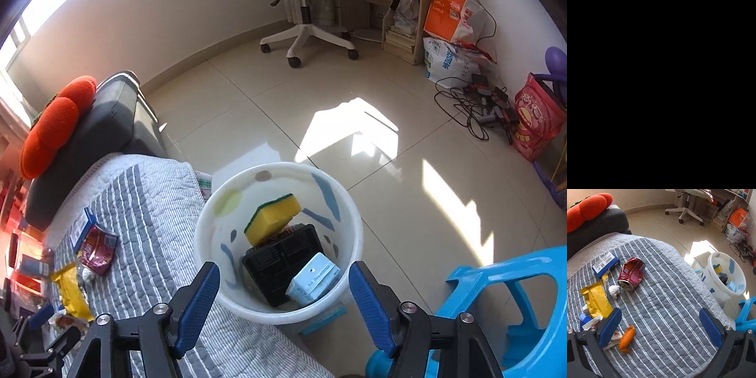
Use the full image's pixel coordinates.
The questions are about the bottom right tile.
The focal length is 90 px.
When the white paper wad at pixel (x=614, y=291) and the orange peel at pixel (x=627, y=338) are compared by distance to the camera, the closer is the orange peel.
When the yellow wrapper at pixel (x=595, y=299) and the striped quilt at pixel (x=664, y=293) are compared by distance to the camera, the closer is the yellow wrapper.
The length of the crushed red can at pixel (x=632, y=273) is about 93mm.
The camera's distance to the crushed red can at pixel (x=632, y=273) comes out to 244mm.
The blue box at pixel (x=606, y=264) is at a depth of 260mm.
